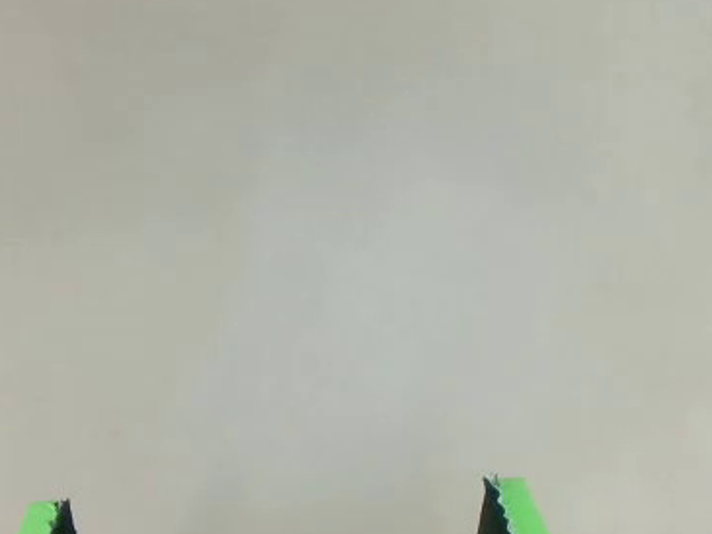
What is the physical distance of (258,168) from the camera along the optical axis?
0.396 m

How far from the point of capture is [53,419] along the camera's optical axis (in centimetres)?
36.1

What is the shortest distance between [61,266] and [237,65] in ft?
0.520

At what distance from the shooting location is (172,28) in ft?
1.370

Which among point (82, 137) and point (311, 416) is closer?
point (311, 416)

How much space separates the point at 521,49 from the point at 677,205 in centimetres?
13.2

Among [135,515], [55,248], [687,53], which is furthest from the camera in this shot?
[687,53]

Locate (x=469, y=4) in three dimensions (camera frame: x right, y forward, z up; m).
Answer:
(0.074, 0.423, 0.165)

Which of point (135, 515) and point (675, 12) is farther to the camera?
point (675, 12)

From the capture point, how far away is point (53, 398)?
364 mm

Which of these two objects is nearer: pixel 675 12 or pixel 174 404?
pixel 174 404

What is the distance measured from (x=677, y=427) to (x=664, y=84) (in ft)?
0.689

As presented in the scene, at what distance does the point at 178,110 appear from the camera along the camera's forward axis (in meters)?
0.404

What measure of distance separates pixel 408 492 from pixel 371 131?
7.90 inches

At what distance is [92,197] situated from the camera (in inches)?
15.41

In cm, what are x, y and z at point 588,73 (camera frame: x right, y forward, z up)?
(14.5, 41.4, 12.1)

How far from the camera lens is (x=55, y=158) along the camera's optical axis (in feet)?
1.302

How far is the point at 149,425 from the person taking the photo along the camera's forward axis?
0.362 meters

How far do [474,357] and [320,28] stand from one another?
0.216 m

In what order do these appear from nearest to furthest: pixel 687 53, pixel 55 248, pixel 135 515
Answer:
pixel 135 515 < pixel 55 248 < pixel 687 53

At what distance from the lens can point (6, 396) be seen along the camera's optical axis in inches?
14.32

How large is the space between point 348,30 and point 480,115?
0.096 meters

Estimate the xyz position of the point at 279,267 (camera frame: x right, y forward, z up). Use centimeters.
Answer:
(-4.1, 38.3, 0.0)
